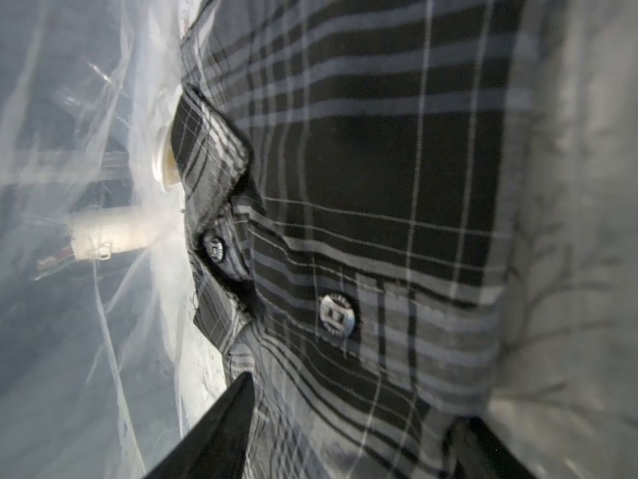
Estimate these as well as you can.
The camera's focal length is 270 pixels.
Is the gripper going to be short of the plaid shirt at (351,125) even after moving 3cm in the direction it points?
A: No
B: Yes
-> A: No
